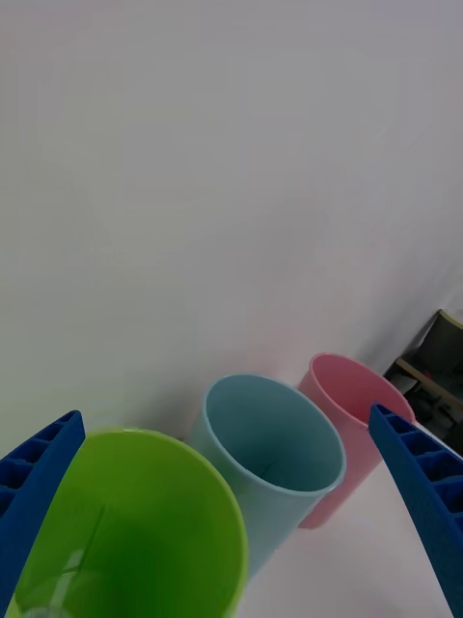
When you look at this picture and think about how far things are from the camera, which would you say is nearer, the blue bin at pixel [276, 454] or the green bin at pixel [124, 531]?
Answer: The green bin.
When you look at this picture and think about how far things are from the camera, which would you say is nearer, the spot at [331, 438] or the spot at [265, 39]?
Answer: The spot at [265, 39].
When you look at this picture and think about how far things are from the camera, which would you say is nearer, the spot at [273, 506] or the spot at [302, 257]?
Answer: The spot at [273, 506].
